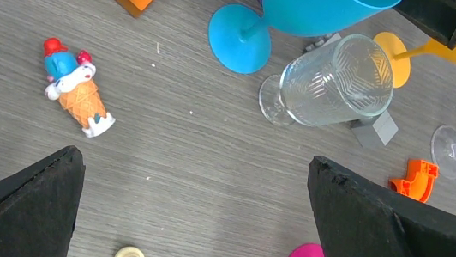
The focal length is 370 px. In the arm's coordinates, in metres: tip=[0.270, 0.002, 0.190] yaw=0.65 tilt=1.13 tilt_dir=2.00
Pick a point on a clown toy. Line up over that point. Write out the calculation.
Clown toy: pixel (73, 83)
Going straight down, the gripper lands at: (108, 176)
Offset right in the picture ≈ -0.036 m
Offset up in the picture ≈ 0.065 m
Picture right, in the arm's axes = (cos(yaw), sin(yaw)) = (cos(0.65), sin(0.65)) = (0.796, 0.605)
Picture up, in the arm's axes = (-sin(yaw), cos(yaw)) = (-0.605, 0.796)
Move = offset right · picture right + offset up · picture up = -0.036 · (0.796, 0.605) + 0.065 · (-0.605, 0.796) = (-0.068, 0.030) m
Goal = tip + move = (0.270, 0.002) + (-0.068, 0.030) = (0.202, 0.032) m
Length of the move = √((-0.068)² + 0.030²) = 0.074 m
Lined up before the move (within 0.02 m)? 0.074 ≥ 0.02, so no
